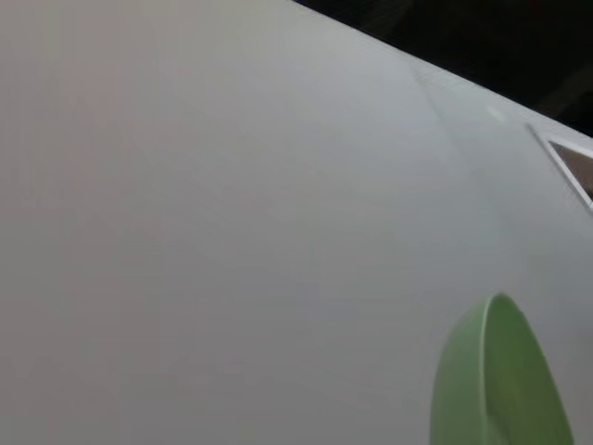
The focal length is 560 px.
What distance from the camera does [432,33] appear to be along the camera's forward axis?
2439 millimetres

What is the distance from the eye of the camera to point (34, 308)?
0.34m

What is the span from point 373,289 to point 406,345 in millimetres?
57

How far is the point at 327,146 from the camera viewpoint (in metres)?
0.63

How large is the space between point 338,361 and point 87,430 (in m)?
0.19

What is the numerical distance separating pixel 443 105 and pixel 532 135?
0.23m

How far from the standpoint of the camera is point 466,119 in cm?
90.8

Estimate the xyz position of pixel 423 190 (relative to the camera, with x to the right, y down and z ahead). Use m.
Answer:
(0.161, -0.041, 0.680)

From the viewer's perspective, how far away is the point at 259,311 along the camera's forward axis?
42.4cm

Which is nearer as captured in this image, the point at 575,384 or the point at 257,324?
the point at 257,324

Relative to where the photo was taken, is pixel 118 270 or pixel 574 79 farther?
pixel 574 79

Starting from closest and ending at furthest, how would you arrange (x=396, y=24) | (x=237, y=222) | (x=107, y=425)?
(x=107, y=425) → (x=237, y=222) → (x=396, y=24)

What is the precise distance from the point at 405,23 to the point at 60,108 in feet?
7.22

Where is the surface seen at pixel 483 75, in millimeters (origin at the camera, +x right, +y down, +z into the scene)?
(871, -676, 2574)

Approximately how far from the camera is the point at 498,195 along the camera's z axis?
0.78m

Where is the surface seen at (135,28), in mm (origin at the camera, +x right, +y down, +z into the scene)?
(-158, -202, 584)

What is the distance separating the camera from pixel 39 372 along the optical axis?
31.2 centimetres

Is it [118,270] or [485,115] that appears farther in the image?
[485,115]

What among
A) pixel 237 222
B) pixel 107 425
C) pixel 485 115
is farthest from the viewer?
pixel 485 115

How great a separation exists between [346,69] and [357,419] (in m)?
0.53

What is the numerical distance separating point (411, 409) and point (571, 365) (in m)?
0.26

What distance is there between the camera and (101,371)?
33.0 cm

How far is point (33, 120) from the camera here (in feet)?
1.41
